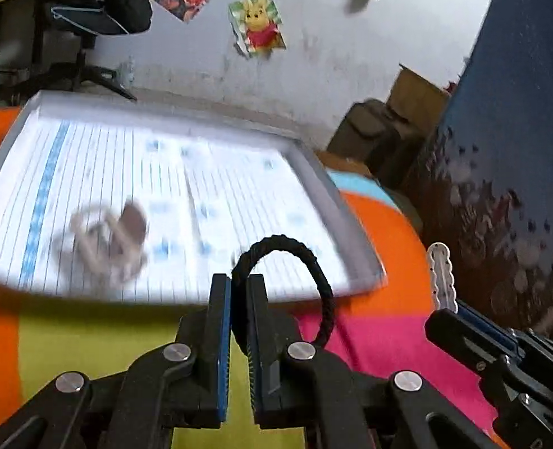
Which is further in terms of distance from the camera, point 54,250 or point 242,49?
point 242,49

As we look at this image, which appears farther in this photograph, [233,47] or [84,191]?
[233,47]

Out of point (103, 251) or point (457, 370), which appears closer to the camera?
point (103, 251)

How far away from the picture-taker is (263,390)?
0.245ft

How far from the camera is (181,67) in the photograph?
1.86 metres

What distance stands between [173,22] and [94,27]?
712 mm

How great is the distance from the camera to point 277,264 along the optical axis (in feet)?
1.03

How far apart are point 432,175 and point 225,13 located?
4.727 feet

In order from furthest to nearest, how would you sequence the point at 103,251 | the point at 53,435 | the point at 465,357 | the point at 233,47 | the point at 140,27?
the point at 233,47 → the point at 140,27 → the point at 103,251 → the point at 465,357 → the point at 53,435

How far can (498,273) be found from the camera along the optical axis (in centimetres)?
87.4

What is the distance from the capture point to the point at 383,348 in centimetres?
33.0

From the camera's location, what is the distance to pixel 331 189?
405mm

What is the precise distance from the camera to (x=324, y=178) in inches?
16.46

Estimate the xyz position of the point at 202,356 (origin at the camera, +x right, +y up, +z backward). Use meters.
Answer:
(-0.018, -0.034, -0.083)

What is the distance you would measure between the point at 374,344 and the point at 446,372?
5.72 inches

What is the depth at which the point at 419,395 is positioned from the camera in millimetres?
69

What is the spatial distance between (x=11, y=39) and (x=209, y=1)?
3.976 ft

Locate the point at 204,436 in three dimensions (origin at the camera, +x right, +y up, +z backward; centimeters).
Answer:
(-4.8, -16.1, -22.1)

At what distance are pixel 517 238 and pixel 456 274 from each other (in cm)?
24.3

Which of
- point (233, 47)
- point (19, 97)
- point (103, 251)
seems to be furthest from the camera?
point (233, 47)

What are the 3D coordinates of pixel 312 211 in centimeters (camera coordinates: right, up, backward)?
(4.2, 1.4, -40.0)

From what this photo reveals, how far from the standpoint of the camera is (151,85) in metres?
1.87

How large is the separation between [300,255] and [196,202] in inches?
8.09
